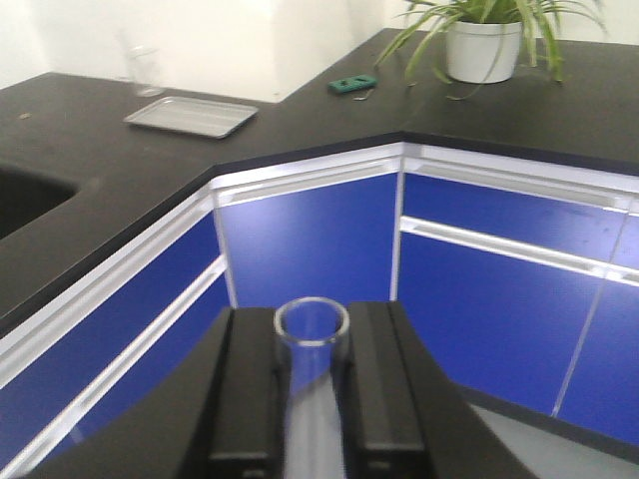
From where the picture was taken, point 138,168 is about 839mm away.
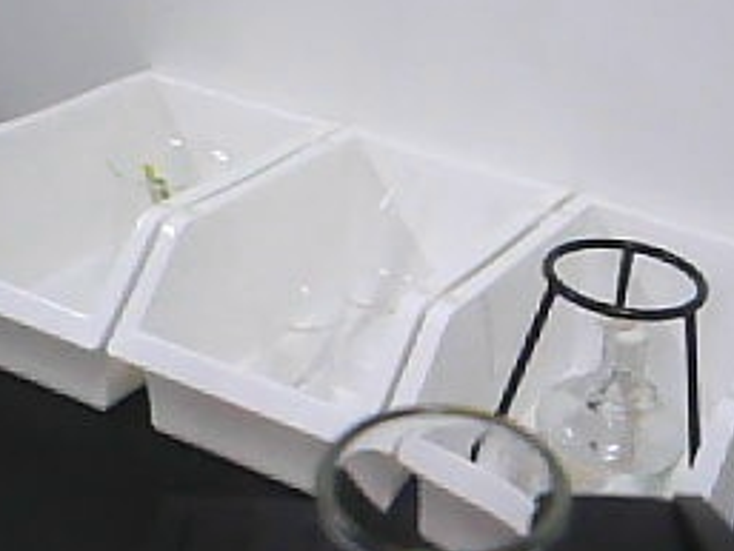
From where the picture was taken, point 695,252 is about 787mm away.
